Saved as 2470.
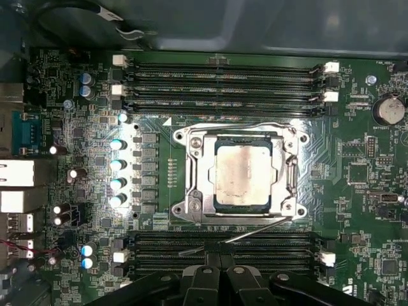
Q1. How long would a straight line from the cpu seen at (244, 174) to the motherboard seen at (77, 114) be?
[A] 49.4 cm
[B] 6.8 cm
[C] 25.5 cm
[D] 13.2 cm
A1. [D] 13.2 cm

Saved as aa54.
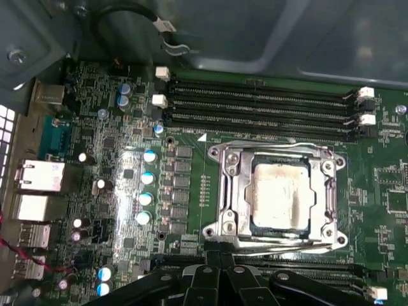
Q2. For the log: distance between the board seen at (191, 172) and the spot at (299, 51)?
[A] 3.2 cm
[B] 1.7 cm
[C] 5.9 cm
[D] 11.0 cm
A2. [D] 11.0 cm

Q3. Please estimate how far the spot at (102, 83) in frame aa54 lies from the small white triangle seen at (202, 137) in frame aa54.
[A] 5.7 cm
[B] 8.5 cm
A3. [B] 8.5 cm

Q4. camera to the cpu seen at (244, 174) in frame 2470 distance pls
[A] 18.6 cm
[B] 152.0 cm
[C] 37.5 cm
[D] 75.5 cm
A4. [A] 18.6 cm

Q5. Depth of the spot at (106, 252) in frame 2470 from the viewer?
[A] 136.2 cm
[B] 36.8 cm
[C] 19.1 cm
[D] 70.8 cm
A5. [C] 19.1 cm

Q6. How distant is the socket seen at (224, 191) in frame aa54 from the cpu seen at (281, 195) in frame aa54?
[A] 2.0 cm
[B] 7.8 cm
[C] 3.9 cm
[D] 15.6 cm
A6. [C] 3.9 cm

